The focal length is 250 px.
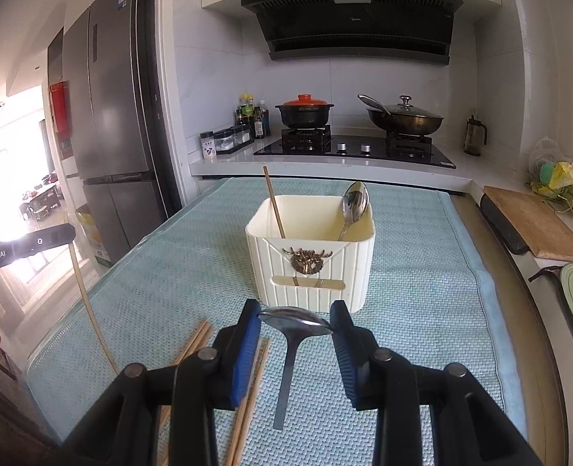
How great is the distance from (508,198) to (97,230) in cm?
215.8

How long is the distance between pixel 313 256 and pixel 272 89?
1.242 m

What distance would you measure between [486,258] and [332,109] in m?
1.074

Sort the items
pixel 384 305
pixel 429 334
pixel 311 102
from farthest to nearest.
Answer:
pixel 311 102, pixel 384 305, pixel 429 334

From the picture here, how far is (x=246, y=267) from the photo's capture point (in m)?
0.455

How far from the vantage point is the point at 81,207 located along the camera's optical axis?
60.71 inches

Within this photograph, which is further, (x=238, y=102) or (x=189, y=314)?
(x=238, y=102)

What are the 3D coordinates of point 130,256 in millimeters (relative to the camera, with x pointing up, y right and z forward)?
(-54, -369, 512)

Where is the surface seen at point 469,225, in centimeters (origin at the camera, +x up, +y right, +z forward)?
(2.2, 46.0, 51.4)

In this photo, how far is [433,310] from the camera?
32.4cm

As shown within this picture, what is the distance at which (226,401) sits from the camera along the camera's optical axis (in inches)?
2.43

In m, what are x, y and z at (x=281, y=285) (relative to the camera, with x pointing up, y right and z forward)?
(-0.070, -0.007, 0.336)

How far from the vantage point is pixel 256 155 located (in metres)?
0.938

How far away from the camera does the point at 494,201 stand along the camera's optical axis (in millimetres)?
464

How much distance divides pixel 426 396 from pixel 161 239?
615 mm

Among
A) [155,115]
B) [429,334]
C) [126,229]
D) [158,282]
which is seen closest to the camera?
[429,334]

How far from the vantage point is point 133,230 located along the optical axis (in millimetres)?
1217

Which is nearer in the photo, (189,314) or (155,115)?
(189,314)

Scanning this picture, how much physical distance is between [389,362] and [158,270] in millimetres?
496

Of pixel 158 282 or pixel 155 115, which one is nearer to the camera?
pixel 158 282

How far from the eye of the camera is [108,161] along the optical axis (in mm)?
1032

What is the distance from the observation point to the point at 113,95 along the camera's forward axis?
2.676 feet

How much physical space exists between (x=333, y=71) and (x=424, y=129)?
597 mm
